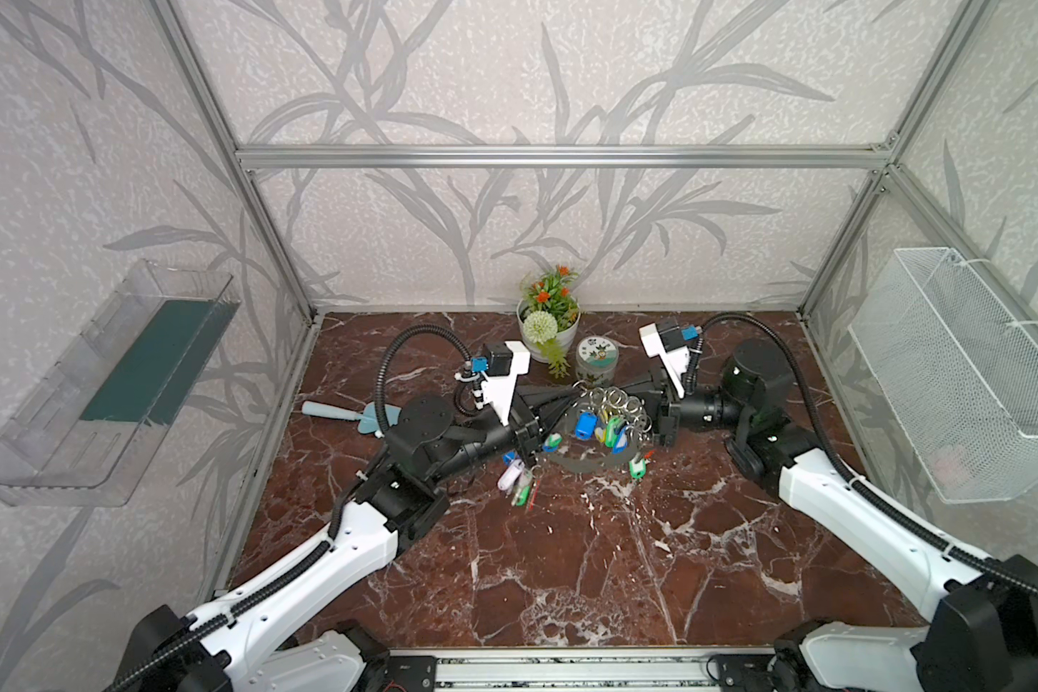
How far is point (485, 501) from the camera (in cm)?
93.6
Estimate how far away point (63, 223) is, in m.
0.639
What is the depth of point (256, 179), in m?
1.006
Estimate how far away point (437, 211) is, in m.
1.088
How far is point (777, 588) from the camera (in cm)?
84.0
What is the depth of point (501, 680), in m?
0.763
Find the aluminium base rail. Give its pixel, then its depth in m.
(499, 687), 0.759 m
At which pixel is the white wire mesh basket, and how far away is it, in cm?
(976, 435), 78.4 cm
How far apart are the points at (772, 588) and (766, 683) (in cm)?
14.2
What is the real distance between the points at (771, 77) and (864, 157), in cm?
24.5
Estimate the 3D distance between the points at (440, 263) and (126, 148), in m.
0.582
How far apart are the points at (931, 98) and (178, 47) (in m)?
1.213
